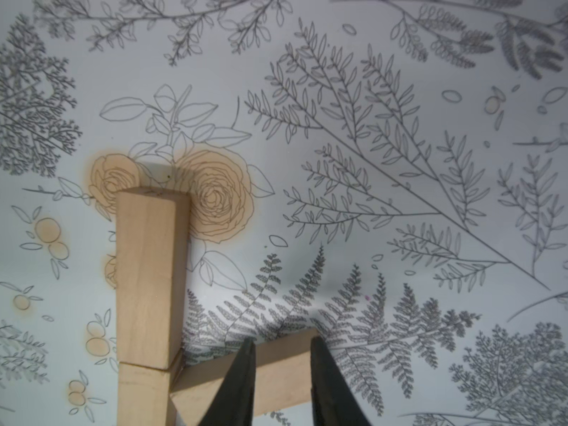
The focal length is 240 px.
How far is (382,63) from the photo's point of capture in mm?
96

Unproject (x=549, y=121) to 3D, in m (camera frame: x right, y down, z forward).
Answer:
(0.109, -0.035, 0.099)

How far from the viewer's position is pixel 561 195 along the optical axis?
0.105 m

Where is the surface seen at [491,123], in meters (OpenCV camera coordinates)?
(0.085, -0.034, 0.100)

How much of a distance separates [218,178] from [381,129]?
7.2 cm

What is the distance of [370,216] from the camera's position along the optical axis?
0.355 feet

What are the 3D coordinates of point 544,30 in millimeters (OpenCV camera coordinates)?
(99, -65, 93)

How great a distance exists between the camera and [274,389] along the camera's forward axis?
0.360ft

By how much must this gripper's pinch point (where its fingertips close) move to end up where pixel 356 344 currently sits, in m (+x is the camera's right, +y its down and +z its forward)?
(0.038, 0.011, 0.026)

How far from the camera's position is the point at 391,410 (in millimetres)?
129

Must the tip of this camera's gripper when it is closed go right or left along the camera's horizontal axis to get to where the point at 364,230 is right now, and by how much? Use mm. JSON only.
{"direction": "right", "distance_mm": 38}

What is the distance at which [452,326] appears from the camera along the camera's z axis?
0.390 ft

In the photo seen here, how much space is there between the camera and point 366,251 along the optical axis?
0.111m

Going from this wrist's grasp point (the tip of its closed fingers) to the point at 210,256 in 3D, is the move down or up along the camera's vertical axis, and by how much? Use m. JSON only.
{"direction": "up", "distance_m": 0.032}

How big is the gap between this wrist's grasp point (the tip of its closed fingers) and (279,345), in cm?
2.3

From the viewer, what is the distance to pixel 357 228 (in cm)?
10.9

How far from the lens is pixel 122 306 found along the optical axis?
103mm

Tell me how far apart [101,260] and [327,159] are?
116 mm

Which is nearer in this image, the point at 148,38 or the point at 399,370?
the point at 148,38

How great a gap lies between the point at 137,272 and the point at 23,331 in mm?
87

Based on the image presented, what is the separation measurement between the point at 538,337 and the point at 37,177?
0.818 feet

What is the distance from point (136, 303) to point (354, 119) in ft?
0.389

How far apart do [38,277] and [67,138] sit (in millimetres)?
68

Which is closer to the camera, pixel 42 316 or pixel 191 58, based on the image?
pixel 191 58
